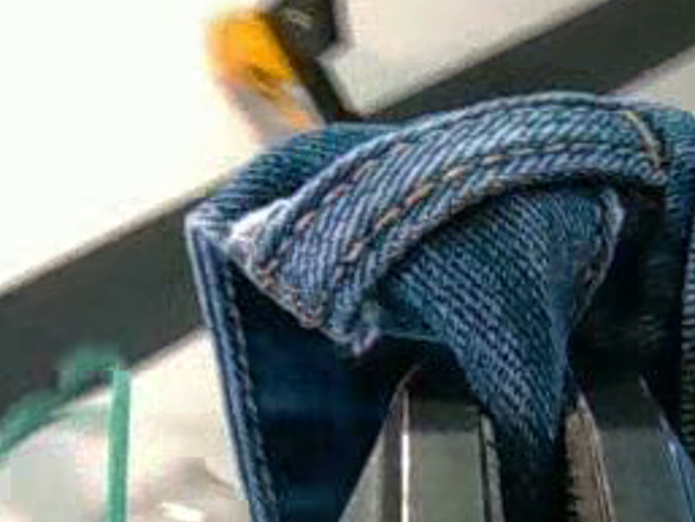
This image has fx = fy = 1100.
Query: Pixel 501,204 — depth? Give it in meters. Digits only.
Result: 0.093
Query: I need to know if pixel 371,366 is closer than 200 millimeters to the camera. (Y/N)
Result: Y
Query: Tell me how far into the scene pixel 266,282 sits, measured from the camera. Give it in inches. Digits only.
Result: 3.7
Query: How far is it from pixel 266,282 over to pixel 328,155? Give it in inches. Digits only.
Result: 0.6
